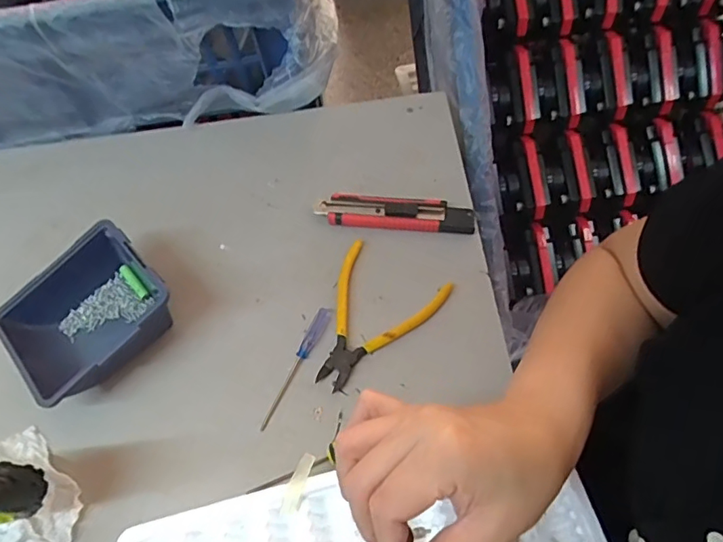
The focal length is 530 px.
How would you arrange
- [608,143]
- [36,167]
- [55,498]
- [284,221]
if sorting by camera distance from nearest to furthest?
[55,498] → [284,221] → [36,167] → [608,143]

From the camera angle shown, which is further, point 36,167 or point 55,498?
point 36,167

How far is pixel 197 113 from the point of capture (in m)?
0.644

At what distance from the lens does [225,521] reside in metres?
0.419

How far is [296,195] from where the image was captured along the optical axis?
58.7 cm

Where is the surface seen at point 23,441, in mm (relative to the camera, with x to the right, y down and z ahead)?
(-302, 152, 475)

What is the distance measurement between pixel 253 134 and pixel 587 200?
22.15 inches

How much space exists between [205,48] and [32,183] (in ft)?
0.840

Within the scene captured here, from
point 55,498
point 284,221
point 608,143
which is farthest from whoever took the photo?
point 608,143

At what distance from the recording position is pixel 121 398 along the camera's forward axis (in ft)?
1.630

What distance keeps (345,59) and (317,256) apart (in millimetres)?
1285

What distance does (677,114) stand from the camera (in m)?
0.887

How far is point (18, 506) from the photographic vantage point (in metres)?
0.360

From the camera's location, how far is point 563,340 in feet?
1.148

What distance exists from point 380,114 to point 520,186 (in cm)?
36.6

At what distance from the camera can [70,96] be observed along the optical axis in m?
0.634

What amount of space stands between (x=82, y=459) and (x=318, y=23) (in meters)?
0.662

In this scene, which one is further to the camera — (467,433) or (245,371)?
(245,371)

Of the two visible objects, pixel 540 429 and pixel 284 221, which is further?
pixel 284 221

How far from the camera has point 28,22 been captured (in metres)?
0.534

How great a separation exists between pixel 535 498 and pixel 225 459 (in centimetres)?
29.8

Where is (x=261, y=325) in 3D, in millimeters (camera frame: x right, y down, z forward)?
(-97, 53, 515)

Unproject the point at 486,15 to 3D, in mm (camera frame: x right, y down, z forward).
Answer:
(204, -416, 860)
